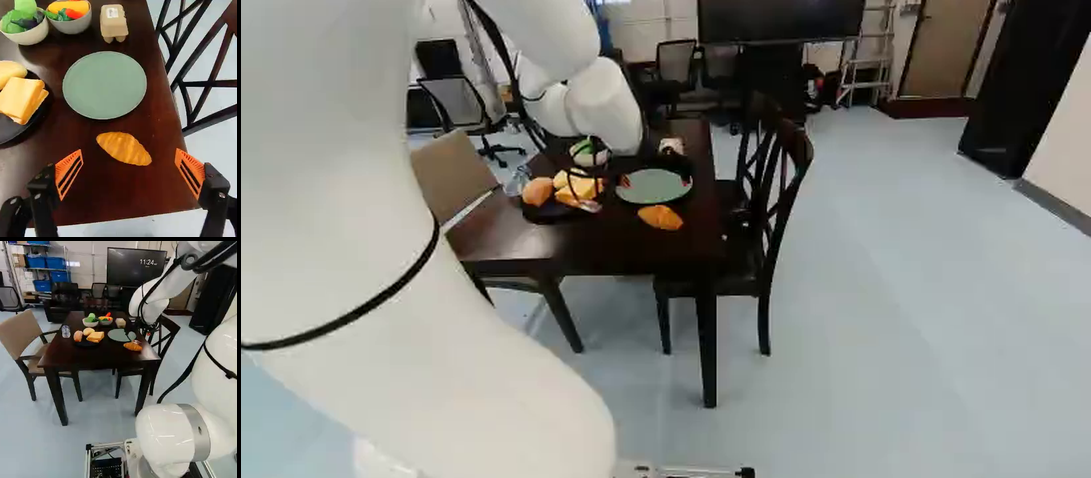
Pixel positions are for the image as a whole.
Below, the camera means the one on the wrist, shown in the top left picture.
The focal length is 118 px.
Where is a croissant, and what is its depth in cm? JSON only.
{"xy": [124, 148], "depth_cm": 26.3}
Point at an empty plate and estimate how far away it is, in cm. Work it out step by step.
Position in the image: (104, 85)
Edges: (62, 85), (146, 85)
Size in the image = 146 - 62 = 84 px
Physical size ≈ 25.1 cm
Depth = focal length * physical size / size in the image = 118 * 25.1 / 84 = 35.3 cm
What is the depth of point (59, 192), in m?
0.121
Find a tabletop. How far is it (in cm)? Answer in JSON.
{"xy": [114, 195], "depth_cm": 26.7}
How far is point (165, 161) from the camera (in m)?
0.296
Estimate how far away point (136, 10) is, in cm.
52.4
